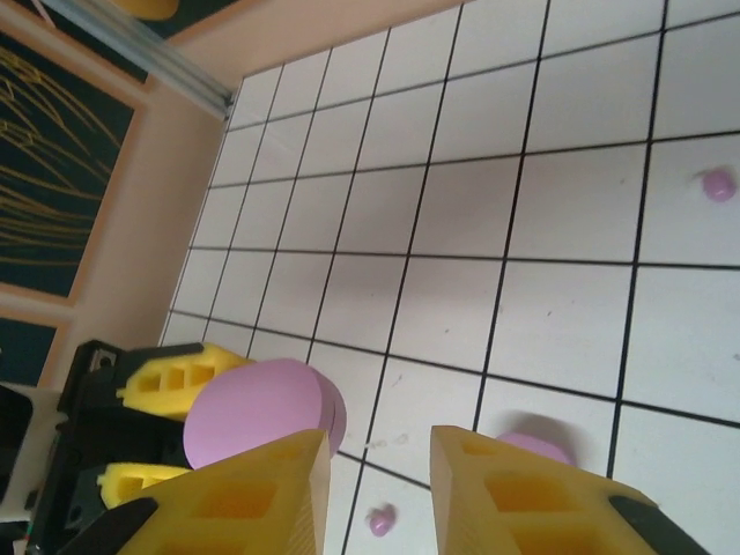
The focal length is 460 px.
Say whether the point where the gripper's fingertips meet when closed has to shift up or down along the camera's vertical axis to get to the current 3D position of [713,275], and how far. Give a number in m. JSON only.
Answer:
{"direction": "up", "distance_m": 0.039}

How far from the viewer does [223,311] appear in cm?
60.8

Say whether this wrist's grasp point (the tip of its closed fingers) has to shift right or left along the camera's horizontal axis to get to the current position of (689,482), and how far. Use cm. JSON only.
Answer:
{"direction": "right", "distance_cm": 19.6}

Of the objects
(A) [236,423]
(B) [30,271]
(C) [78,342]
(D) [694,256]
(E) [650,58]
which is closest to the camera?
(A) [236,423]

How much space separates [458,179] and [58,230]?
0.561 m

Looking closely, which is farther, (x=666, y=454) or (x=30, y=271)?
(x=30, y=271)

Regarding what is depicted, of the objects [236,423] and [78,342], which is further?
[78,342]

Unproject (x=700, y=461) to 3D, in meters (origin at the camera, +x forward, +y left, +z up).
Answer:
(0.280, -0.205, -0.111)

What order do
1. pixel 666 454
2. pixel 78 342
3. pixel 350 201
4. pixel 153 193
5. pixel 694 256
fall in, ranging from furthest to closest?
pixel 153 193 → pixel 78 342 → pixel 350 201 → pixel 694 256 → pixel 666 454

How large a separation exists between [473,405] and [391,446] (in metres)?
0.087

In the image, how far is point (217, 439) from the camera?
0.161 metres

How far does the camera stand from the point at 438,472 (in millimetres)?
80

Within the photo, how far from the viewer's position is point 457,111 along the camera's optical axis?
47.1 centimetres

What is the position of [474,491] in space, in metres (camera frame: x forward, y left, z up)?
(0.065, -0.015, -0.030)

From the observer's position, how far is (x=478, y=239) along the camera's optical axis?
1.361ft

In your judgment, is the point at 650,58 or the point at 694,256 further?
the point at 650,58

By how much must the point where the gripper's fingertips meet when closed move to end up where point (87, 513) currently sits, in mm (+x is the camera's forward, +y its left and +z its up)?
(77, 108, -53)

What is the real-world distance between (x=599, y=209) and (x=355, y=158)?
0.283m

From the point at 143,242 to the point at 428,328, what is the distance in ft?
1.730

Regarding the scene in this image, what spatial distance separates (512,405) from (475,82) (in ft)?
1.055

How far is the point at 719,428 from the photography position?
27.9cm

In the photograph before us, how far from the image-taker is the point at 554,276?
0.366 metres

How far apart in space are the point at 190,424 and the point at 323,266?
0.360m

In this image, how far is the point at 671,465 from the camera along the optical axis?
28.8 cm

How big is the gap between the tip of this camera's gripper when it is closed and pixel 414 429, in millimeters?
322

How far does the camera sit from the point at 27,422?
0.180 metres

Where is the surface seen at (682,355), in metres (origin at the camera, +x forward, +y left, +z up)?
(0.301, -0.208, -0.049)
